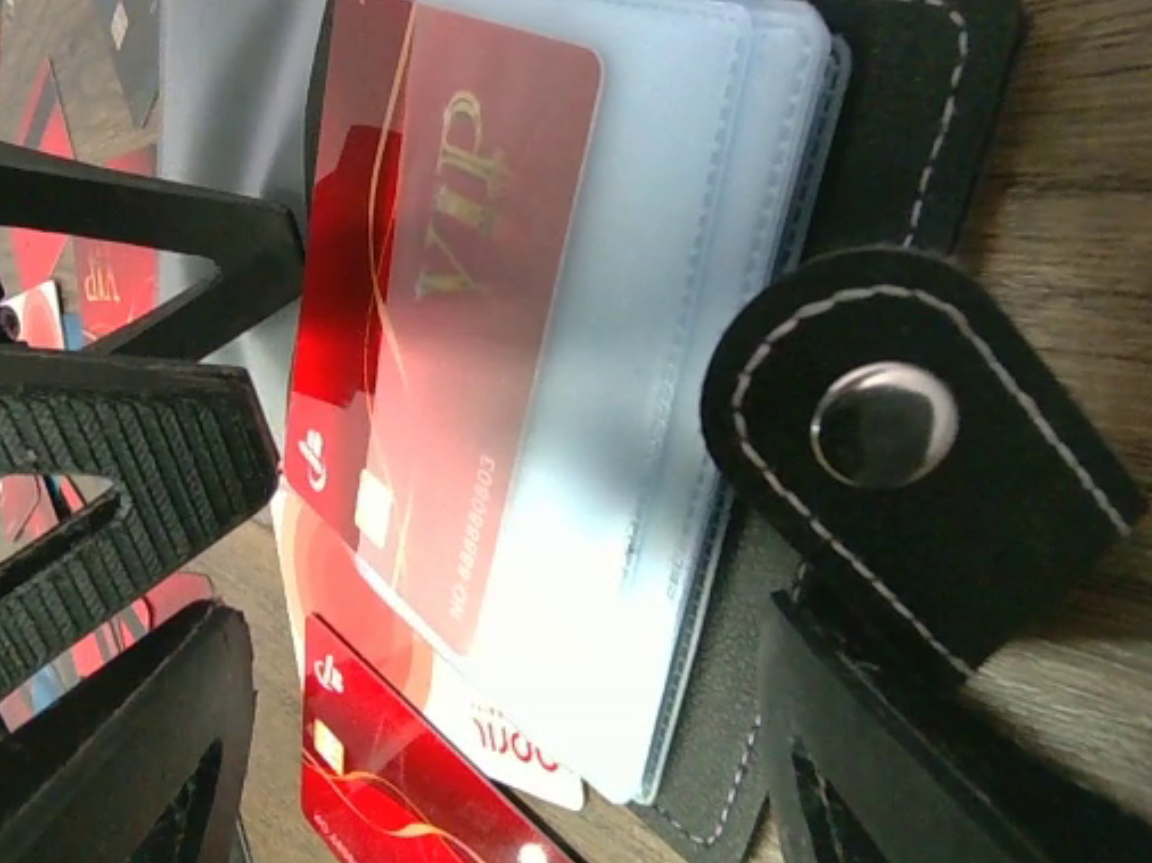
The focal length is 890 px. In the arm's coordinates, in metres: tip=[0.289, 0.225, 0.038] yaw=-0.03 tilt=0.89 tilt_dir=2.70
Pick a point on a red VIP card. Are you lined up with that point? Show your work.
Red VIP card: at (392, 798)
Where the gripper would land if lowered straight down: (601, 614)
Gap right in the picture ≈ -0.062 m
Gap up in the picture ≈ -0.062 m
Picture right, in the arm's axes = (cos(yaw), sin(yaw)) = (cos(-0.03), sin(-0.03)) = (1.000, -0.030)
Picture up, in the arm's axes = (-sin(yaw), cos(yaw)) = (0.030, 1.000)
Move = gap right × picture right + gap up × picture up = -0.062 × (1.000, -0.030) + (-0.062) × (0.030, 1.000) = (-0.064, -0.060) m
Goal = tip + move = (0.289, 0.225) + (-0.064, -0.060) = (0.225, 0.165) m
Length of the move = √((-0.064)² + (-0.060)²) = 0.088 m
Lined up (within 0.02 m)? 0.088 ≥ 0.02, so no
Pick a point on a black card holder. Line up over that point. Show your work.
Black card holder: at (934, 35)
Where the gripper would land if lowered straight down: (601, 614)
Gap right in the picture ≈ 0.032 m
Gap up in the picture ≈ 0.062 m
Picture right, in the arm's axes = (cos(yaw), sin(yaw)) = (cos(-0.03), sin(-0.03)) = (1.000, -0.030)
Picture up, in the arm's axes = (-sin(yaw), cos(yaw)) = (0.030, 1.000)
Move = gap right × picture right + gap up × picture up = 0.032 × (1.000, -0.030) + 0.062 × (0.030, 1.000) = (0.034, 0.061) m
Goal = tip + move = (0.289, 0.225) + (0.034, 0.061) = (0.323, 0.286) m
Length of the move = √(0.034² + 0.061²) = 0.070 m
Lined up before the move (within 0.02 m)? 0.070 ≥ 0.02, so no
